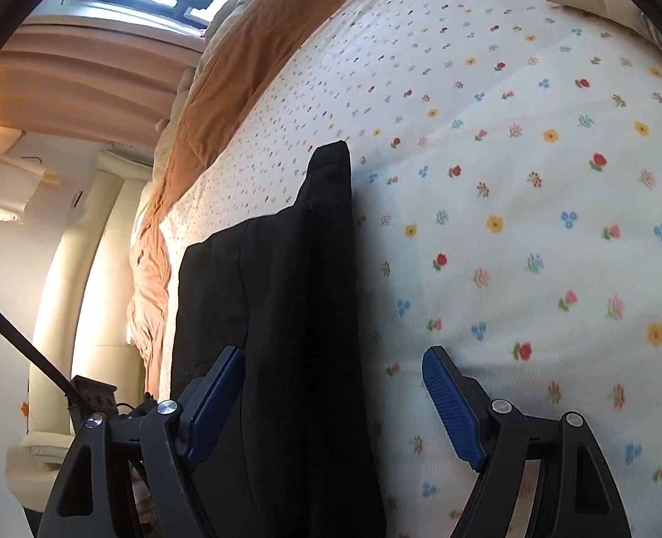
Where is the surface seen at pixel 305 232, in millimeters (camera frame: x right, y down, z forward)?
(-15, -21, 165)

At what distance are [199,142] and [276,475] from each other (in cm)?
70.6

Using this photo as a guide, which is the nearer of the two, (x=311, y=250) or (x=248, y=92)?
(x=311, y=250)

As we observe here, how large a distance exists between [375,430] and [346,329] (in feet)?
0.186

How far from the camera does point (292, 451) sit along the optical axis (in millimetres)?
118

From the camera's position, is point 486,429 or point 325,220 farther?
point 325,220

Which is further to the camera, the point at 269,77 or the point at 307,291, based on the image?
the point at 269,77

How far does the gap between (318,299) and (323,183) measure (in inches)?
3.12

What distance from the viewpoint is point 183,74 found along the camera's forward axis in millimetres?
1026

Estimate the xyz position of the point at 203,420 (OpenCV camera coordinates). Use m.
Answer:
(-0.040, 0.047, 0.074)

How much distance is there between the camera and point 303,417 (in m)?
0.128

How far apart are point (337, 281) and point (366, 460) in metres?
0.097

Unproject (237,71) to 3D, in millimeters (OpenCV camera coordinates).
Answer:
(-205, -431, 500)

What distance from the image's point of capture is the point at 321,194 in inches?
7.13

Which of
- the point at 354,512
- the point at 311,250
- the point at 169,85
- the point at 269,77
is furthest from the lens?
the point at 169,85

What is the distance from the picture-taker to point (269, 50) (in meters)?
0.464

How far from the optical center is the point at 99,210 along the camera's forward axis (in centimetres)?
135.1

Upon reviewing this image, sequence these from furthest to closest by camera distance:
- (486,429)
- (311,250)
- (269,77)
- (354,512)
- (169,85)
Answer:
1. (169,85)
2. (269,77)
3. (311,250)
4. (354,512)
5. (486,429)

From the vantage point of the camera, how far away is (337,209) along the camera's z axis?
17.5 cm

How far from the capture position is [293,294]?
0.489ft

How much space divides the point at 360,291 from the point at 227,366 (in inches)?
3.55

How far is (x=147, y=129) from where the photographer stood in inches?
48.02

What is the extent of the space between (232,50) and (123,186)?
4.882ft
